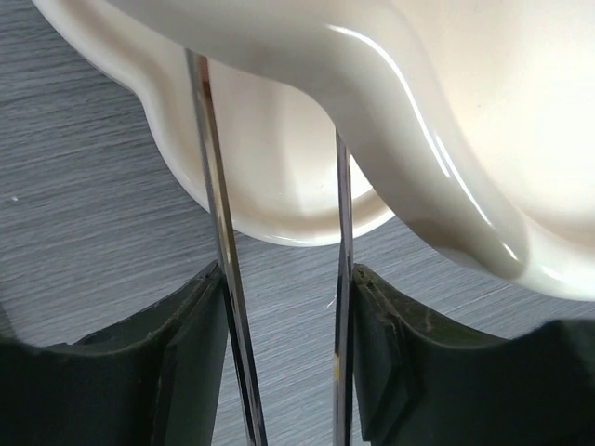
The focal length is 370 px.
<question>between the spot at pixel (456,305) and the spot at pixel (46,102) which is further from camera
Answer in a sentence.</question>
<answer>The spot at pixel (456,305) is deeper.</answer>
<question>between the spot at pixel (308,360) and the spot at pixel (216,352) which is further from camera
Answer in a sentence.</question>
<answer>The spot at pixel (308,360) is deeper.</answer>
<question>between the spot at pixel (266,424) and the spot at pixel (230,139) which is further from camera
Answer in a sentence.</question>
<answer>The spot at pixel (266,424) is deeper.</answer>
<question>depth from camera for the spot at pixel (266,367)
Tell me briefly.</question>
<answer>Looks like 8.8 inches.</answer>
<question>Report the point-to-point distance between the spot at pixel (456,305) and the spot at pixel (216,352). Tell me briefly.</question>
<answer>Close to 7.7 inches.</answer>
